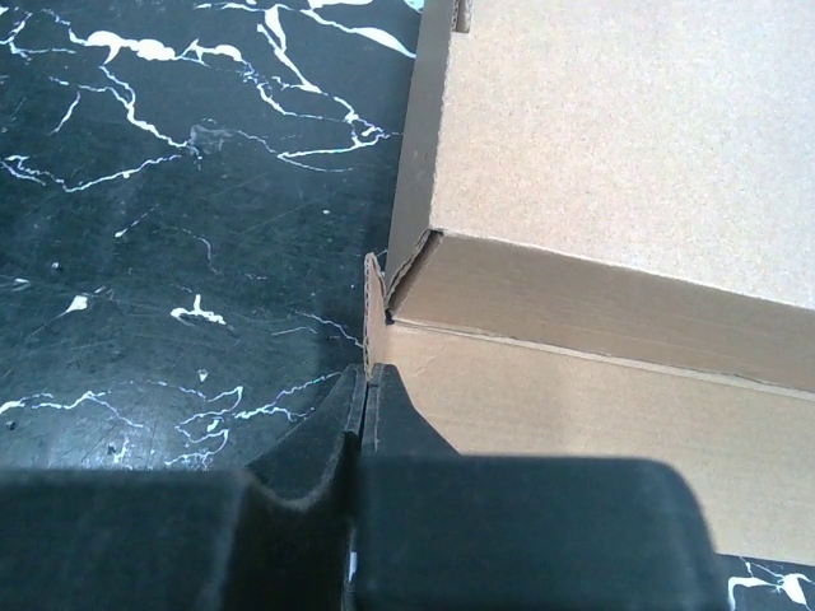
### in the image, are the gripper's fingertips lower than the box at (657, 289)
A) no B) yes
B)

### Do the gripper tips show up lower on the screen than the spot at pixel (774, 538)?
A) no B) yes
A)

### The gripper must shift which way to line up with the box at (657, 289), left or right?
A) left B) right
B)

